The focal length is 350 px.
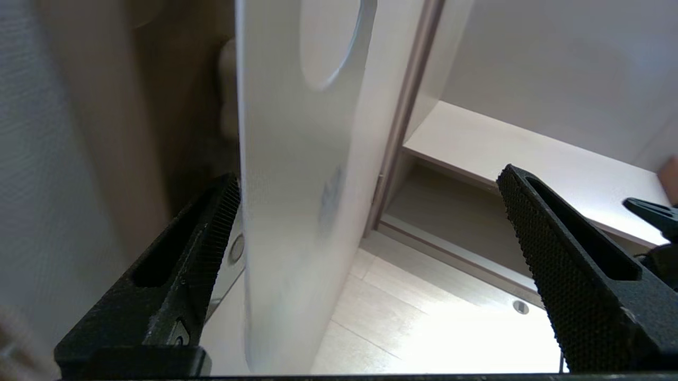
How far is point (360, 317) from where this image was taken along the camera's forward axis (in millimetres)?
1068

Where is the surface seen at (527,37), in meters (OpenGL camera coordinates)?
(0.658, 0.542, -1.192)

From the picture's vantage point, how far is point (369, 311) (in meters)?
1.088

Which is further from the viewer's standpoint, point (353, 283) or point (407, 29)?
point (353, 283)

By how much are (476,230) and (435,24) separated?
80.0 cm

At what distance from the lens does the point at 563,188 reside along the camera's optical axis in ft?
3.489

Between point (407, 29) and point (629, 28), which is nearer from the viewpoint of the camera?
point (407, 29)

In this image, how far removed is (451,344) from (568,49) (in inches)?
41.32

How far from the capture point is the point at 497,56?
4.143ft

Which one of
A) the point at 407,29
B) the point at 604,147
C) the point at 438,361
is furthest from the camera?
the point at 604,147

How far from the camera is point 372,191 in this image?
1098mm

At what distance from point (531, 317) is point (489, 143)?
61.1cm

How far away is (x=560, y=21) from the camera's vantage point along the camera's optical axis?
44.50 inches

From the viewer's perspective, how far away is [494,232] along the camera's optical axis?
1357mm

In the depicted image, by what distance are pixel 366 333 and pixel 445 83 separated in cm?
100.0

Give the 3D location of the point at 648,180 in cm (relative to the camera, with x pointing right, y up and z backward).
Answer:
(107.4, 4.4, -118.3)

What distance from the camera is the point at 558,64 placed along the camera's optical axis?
1.192m

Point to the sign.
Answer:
(285, 185)
